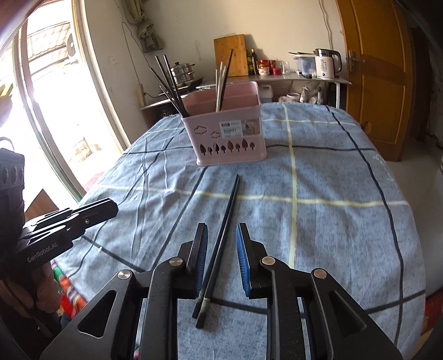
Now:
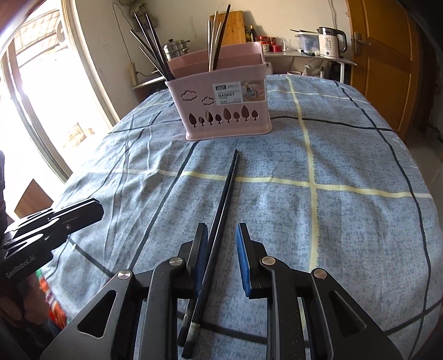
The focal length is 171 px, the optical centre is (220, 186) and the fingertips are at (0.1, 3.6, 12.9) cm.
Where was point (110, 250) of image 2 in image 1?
[137, 250]
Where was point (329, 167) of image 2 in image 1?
[309, 186]
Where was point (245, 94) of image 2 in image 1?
[244, 130]
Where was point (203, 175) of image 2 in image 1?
[211, 194]
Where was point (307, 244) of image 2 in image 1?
[287, 241]
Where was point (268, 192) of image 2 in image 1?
[260, 206]
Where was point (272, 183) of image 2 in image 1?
[264, 199]
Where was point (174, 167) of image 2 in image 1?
[188, 187]
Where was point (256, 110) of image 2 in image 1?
[253, 142]
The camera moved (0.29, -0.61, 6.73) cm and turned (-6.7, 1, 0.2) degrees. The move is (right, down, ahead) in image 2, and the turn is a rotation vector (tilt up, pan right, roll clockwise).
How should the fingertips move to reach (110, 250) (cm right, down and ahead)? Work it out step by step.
Same point in image 1: (137, 250)
Lens distortion: too large to triangulate
Estimated depth: about 16.5 cm
Right of the camera: about -13.4 cm
Down from the camera: about 7.8 cm
From the fingertips = (right, down, depth) - fingertips = (-13.4, 7.8, 16.5) - (0.1, 3.6, 12.9) = (-13.5, 4.2, 3.6) cm
If I closed now, would that point be between the fingertips? no
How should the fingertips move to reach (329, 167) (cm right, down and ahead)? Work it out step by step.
Same point in image 1: (309, 186)
Lens distortion: too large to triangulate
Estimated depth: about 17.5 cm
Right of the camera: about 13.2 cm
Down from the camera: about -2.3 cm
From the fingertips = (right, down, depth) - fingertips = (13.2, -2.3, 17.5) - (0.1, 3.6, 12.9) = (13.1, -5.9, 4.6) cm
If I closed now, would that point be between the fingertips? no
